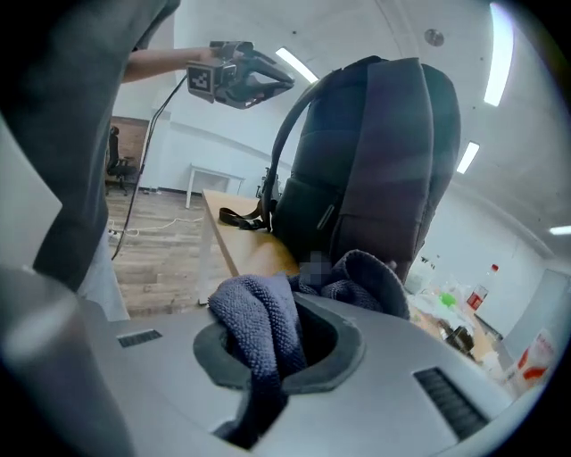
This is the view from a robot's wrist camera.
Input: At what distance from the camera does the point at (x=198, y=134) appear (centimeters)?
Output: The camera is 232.0cm from the point at (x=198, y=134).
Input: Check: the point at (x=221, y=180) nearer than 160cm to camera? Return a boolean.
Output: false
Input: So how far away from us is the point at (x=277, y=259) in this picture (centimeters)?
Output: Close to 24.7cm.
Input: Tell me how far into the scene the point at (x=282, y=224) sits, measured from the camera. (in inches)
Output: About 12.1in from the camera.
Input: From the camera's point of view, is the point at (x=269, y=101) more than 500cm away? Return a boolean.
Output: false
